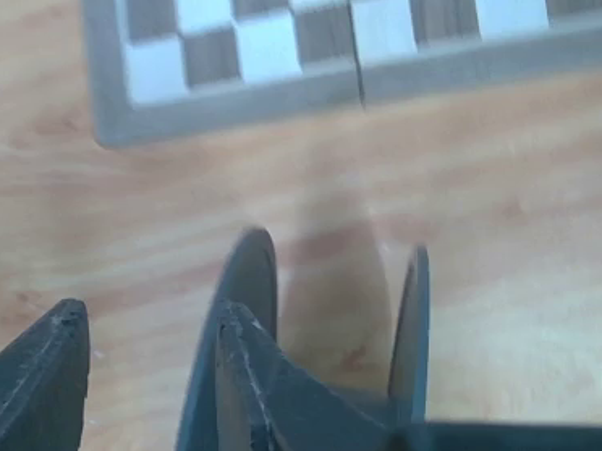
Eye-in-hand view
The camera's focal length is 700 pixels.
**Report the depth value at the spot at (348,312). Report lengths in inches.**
The depth is 14.9 inches.

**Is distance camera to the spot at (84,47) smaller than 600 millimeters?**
yes

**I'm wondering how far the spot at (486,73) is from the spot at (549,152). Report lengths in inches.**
It's about 2.1 inches.

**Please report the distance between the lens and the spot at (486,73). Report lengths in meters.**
Approximately 0.352 meters.

